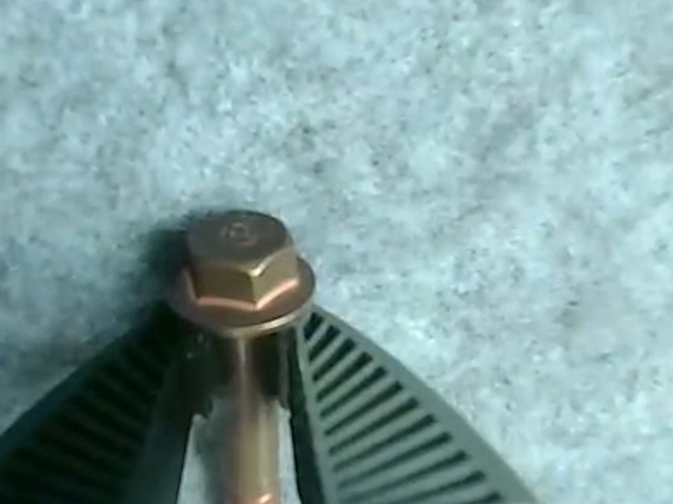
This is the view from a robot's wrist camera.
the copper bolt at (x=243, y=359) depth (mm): 111
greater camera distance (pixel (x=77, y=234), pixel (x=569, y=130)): pixel (x=569, y=130)
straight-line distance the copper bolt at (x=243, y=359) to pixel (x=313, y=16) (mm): 49
